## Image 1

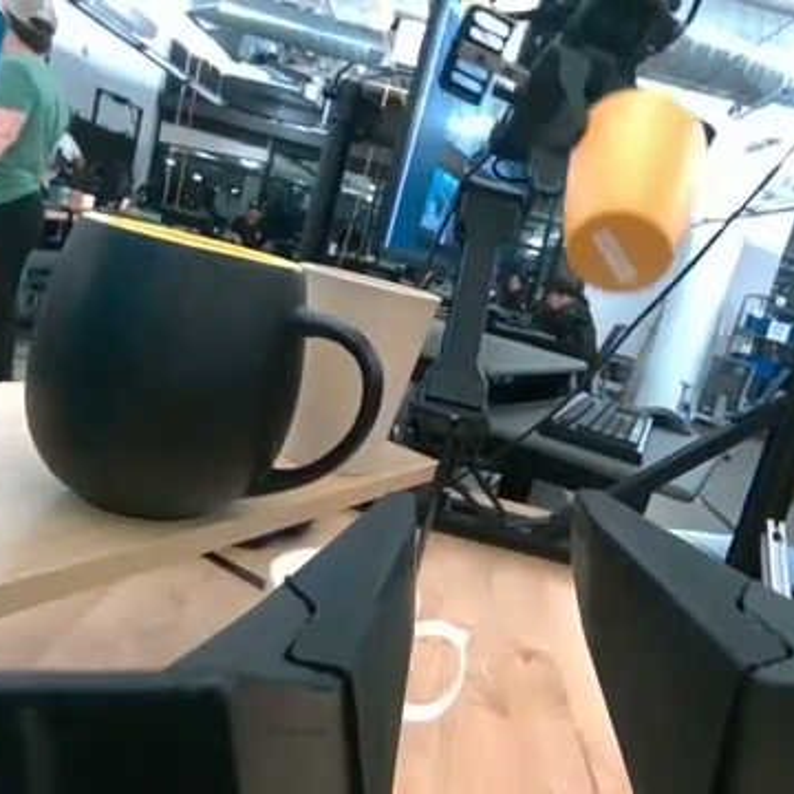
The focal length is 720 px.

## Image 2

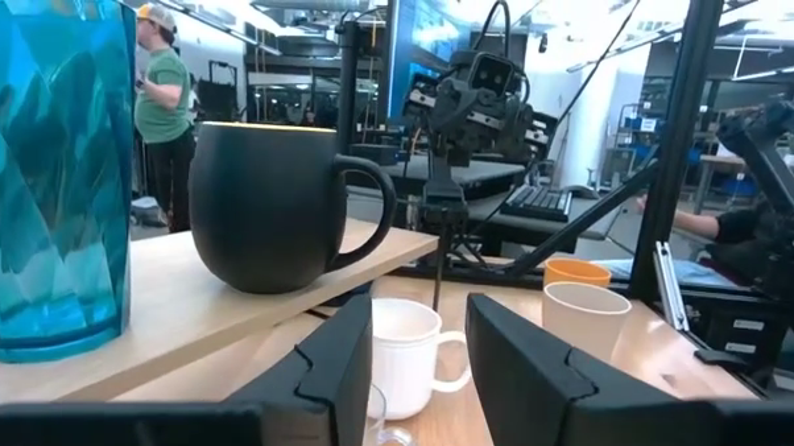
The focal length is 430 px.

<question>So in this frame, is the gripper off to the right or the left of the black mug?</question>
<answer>Right.</answer>
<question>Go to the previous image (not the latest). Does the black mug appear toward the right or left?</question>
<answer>Left.</answer>
